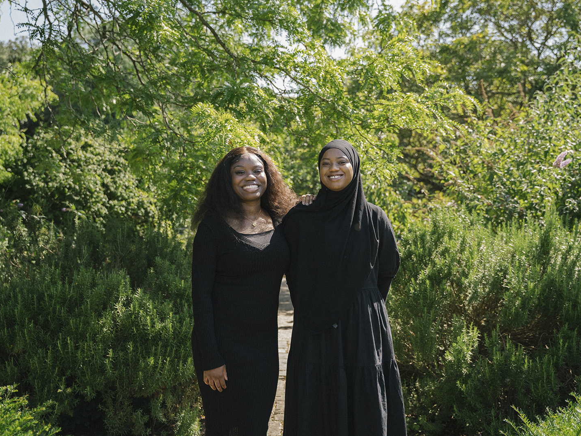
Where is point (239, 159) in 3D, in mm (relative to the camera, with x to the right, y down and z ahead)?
(-294, -335, 2654)

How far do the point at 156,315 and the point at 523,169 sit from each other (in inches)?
163

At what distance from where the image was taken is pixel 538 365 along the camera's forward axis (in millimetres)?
2867

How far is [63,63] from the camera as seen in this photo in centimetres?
501

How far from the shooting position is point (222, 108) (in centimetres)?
374

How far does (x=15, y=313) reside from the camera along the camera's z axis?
128 inches

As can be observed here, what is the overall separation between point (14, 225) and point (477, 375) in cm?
444

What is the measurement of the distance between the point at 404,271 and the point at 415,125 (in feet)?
4.62

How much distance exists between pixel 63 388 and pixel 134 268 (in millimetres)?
1584

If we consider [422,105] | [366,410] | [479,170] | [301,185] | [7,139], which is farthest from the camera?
[301,185]

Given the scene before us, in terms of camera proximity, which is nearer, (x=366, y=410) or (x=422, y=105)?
(x=366, y=410)

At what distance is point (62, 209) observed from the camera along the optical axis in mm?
7179

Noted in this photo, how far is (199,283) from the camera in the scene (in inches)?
95.1

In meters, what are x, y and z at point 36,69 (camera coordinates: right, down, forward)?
(-2.79, -1.63, 5.11)

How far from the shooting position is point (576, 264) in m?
3.48

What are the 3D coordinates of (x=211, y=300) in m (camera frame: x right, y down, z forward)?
(-0.42, 0.44, 2.48)

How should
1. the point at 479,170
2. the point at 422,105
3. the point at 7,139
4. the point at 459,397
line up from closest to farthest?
the point at 459,397 < the point at 422,105 < the point at 479,170 < the point at 7,139

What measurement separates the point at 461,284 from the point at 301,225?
1728 mm

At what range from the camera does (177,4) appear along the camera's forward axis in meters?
5.01

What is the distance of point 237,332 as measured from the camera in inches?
97.2

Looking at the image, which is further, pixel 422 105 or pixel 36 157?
pixel 36 157

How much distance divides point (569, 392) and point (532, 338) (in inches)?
19.7

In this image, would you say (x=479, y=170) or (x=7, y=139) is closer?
(x=479, y=170)
